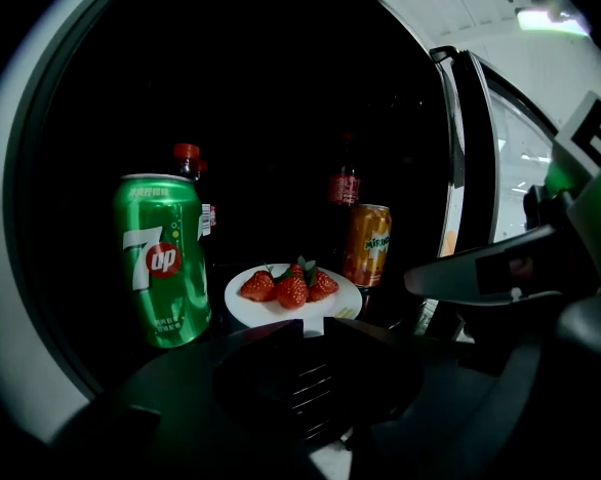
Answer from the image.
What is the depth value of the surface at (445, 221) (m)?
0.156 m
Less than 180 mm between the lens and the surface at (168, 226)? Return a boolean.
true
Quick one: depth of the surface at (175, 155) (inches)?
4.7 in
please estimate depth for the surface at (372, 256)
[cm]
18.3 cm
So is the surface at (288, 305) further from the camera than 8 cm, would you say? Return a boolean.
true
